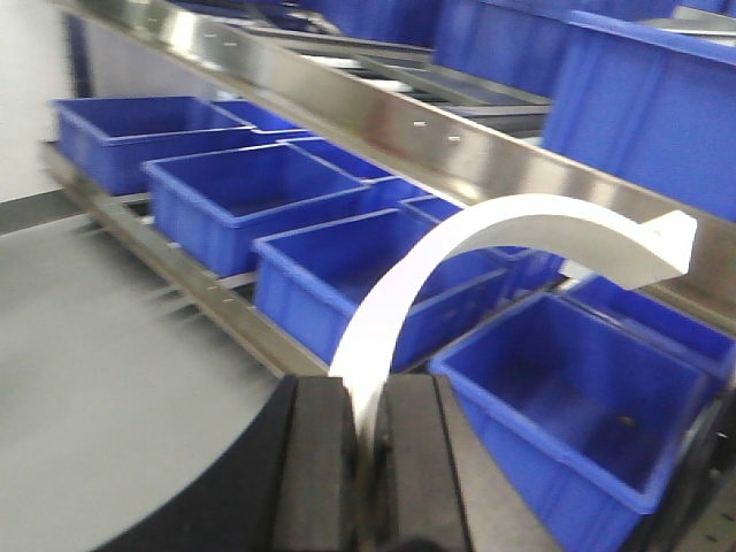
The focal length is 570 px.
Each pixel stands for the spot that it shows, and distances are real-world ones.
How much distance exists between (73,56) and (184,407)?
118.7 centimetres

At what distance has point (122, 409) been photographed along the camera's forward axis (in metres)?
1.44

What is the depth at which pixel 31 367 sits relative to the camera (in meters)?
1.51

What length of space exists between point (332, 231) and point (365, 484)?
122.9cm

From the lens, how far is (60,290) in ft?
5.91

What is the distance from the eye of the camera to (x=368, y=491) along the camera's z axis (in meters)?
0.10

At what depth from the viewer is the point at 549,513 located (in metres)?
0.86

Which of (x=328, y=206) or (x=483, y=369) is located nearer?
(x=483, y=369)

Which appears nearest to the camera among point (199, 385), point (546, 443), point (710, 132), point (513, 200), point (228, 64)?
point (513, 200)

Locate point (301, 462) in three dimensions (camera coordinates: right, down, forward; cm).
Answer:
(-0.8, 3.2, 8.6)

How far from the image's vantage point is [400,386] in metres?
0.10

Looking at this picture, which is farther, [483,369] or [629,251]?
[483,369]

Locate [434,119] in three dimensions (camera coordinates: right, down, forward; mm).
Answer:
(104, -169, 729)

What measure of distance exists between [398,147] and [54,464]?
1.09m

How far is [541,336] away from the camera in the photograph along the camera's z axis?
1.26 metres

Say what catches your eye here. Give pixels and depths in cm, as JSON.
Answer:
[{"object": "white curved PVC pipe", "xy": [505, 237], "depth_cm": 16.9}]

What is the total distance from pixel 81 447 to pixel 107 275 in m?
0.68

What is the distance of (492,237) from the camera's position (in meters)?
0.16
